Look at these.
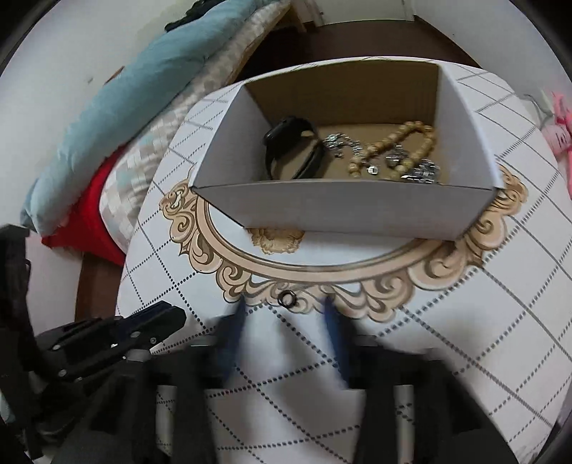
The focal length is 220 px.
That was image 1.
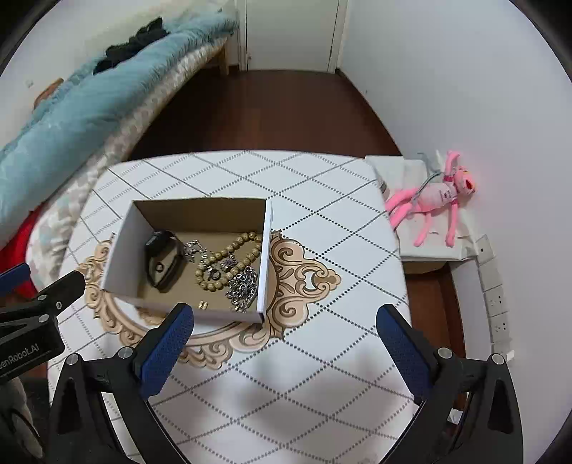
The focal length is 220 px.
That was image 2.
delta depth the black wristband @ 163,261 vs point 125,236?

1.9 inches

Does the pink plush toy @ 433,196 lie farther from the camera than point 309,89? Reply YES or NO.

NO

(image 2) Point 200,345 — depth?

8.6 inches

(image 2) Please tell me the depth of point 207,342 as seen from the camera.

8.7 inches

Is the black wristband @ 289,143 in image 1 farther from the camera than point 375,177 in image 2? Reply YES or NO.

NO

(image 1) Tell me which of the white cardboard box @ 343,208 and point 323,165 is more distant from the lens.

Point 323,165

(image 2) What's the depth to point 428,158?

27.5 inches

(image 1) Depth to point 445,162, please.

5.2 inches

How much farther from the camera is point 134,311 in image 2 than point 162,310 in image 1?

3.2 inches

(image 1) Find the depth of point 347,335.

3.3 inches

